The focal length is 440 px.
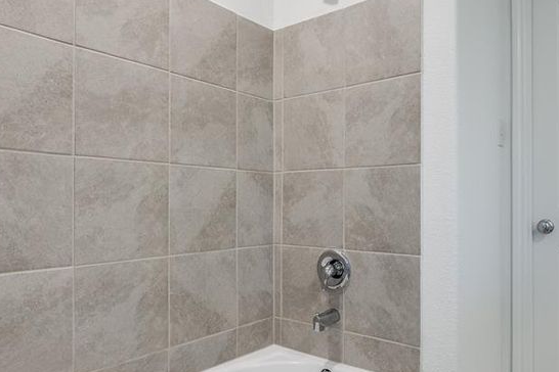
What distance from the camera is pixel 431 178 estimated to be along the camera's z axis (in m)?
1.52

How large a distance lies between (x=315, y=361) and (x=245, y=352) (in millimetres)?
298

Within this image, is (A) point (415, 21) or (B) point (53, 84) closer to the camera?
(B) point (53, 84)

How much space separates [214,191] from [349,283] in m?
0.64

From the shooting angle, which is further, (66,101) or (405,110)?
(405,110)

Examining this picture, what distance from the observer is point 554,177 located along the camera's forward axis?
6.22 ft

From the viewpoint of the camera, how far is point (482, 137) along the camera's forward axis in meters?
1.68

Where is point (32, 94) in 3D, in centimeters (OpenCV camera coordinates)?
(-67, -25, 125)

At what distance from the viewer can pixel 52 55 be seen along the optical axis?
1287 millimetres

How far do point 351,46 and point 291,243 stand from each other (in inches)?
33.5

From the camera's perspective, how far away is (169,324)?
154 centimetres

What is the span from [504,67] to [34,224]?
1.92m

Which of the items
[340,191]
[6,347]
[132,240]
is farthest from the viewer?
[340,191]

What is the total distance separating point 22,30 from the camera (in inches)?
48.5

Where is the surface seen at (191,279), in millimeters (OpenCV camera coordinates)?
(-317, 345, 1626)

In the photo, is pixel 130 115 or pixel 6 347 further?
pixel 130 115

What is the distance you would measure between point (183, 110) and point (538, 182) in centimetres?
157

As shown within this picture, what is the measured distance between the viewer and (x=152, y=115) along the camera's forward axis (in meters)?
1.51

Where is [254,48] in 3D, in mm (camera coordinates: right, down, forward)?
(-102, -583, 1903)

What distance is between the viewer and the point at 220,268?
1730mm

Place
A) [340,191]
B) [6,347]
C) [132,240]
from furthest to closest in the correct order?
[340,191] > [132,240] > [6,347]

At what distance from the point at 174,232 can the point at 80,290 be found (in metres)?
0.36

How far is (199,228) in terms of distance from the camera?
165cm
